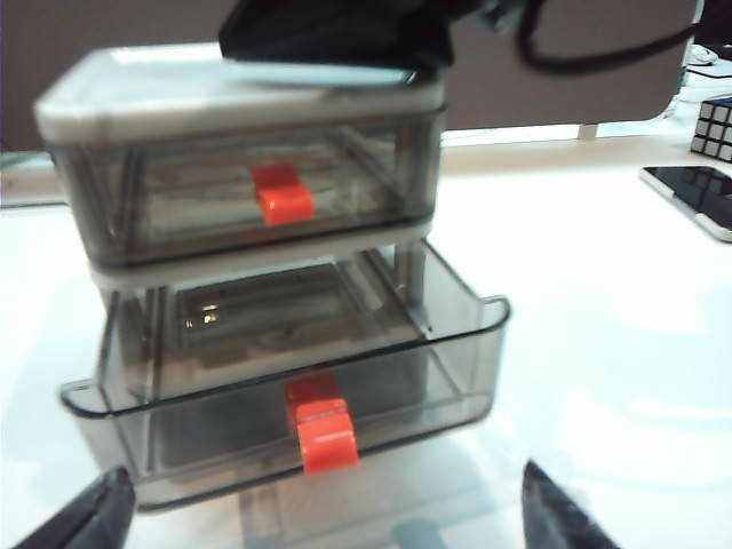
Out of the drawer cabinet near [246, 109] and the phone near [692, 195], closest to the camera is the drawer cabinet.
The range from the camera to the spot at pixel [607, 432] is 24.9 cm.
The depth of the spot at pixel [485, 204] is 50.8 cm.
